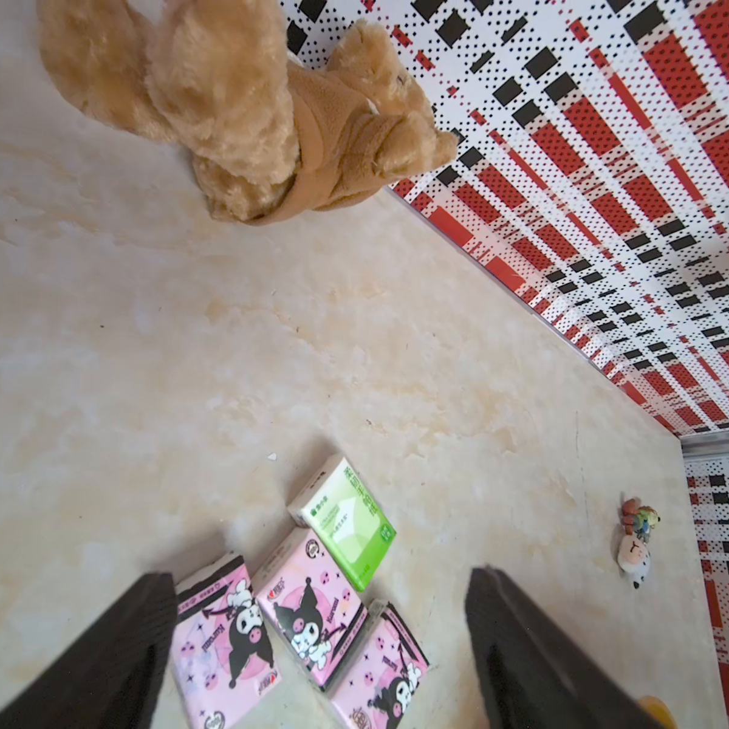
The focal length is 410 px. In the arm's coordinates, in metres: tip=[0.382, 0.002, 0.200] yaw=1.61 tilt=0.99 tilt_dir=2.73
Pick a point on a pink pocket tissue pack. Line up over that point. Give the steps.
Pink pocket tissue pack: pixel (372, 692)
Where the gripper would land: (141, 559)
Error right in the image ≈ 0.151 m
Error up in the image ≈ -0.078 m
Image right, in the arm's axes = (cos(yaw), sin(yaw)) = (cos(1.61), sin(1.61)) = (-0.039, 0.999)
Image up, in the arm's axes = (-sin(yaw), cos(yaw)) = (-0.999, -0.039)
Move = error right · image right + error up · image up = 0.151 · (-0.039, 0.999) + (-0.078) · (-0.999, -0.039) = (0.072, 0.154) m
Goal = tip + move = (0.382, 0.002) + (0.072, 0.154) = (0.454, 0.156) m
Distance to move = √(0.072² + 0.154²) = 0.170 m
Lined up to begin with (within 0.02 m)? 0.170 ≥ 0.02, so no
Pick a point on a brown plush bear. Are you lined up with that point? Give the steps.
Brown plush bear: pixel (299, 140)
Where the gripper would land: (141, 559)
Error right in the image ≈ 0.039 m
Error up in the image ≈ 0.234 m
Image right, in the arm's axes = (cos(yaw), sin(yaw)) = (cos(1.61), sin(1.61)) = (-0.039, 0.999)
Image up, in the arm's axes = (-sin(yaw), cos(yaw)) = (-0.999, -0.039)
Move = error right · image right + error up · image up = 0.039 · (-0.039, 0.999) + 0.234 · (-0.999, -0.039) = (-0.235, 0.030) m
Goal = tip + move = (0.382, 0.002) + (-0.235, 0.030) = (0.147, 0.032) m
Distance to move = √((-0.235)² + 0.030²) = 0.237 m
Lined up (within 0.02 m)? 0.237 ≥ 0.02, so no
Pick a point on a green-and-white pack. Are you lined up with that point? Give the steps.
Green-and-white pack: pixel (336, 507)
Where the gripper would land: (141, 559)
Error right in the image ≈ 0.121 m
Error up in the image ≈ 0.029 m
Image right, in the arm's axes = (cos(yaw), sin(yaw)) = (cos(1.61), sin(1.61)) = (-0.039, 0.999)
Image up, in the arm's axes = (-sin(yaw), cos(yaw)) = (-0.999, -0.039)
Move = error right · image right + error up · image up = 0.121 · (-0.039, 0.999) + 0.029 · (-0.999, -0.039) = (-0.034, 0.120) m
Goal = tip + move = (0.382, 0.002) + (-0.034, 0.120) = (0.348, 0.122) m
Distance to move = √((-0.034)² + 0.120²) = 0.125 m
Lined up (within 0.02 m)? 0.125 ≥ 0.02, so no
